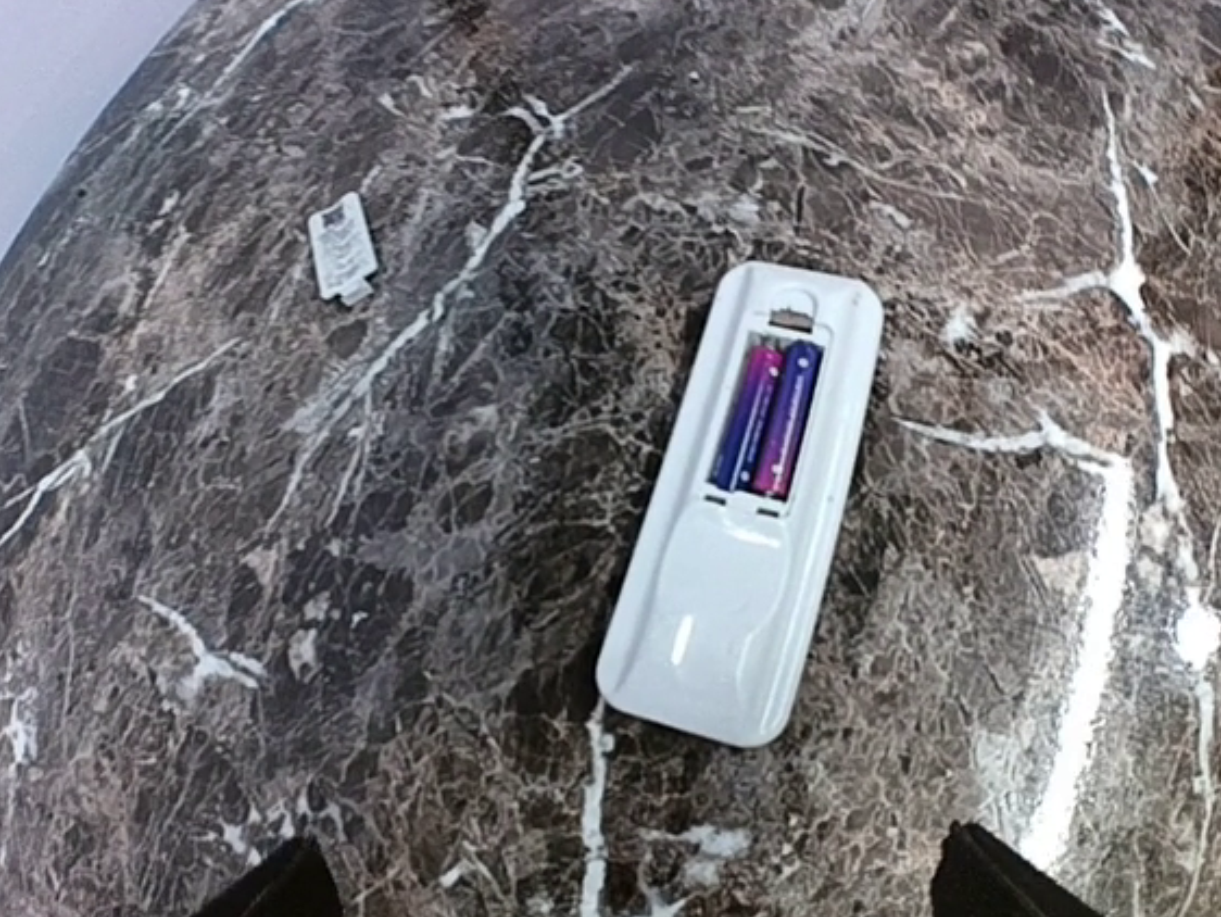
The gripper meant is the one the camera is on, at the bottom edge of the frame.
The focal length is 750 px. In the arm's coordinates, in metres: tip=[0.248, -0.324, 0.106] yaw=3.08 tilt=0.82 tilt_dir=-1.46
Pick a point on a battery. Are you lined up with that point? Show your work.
Battery: at (776, 463)
Where the gripper would land if it went straight down: (702, 831)
Error right in the image ≈ 0.025 m
Error up in the image ≈ 0.090 m
Image right, in the arm's axes = (cos(yaw), sin(yaw)) = (cos(3.08), sin(3.08)) = (-0.998, 0.062)
Image up, in the arm's axes = (-sin(yaw), cos(yaw)) = (-0.062, -0.998)
Move = error right × image right + error up × image up = 0.025 × (-0.998, 0.062) + 0.090 × (-0.062, -0.998) = (-0.031, -0.088) m
Goal = tip + move = (0.248, -0.324) + (-0.031, -0.088) = (0.217, -0.412) m
Distance to move = √((-0.031)² + (-0.088)²) = 0.093 m
Lined up (within 0.02 m)? 0.093 ≥ 0.02, so no
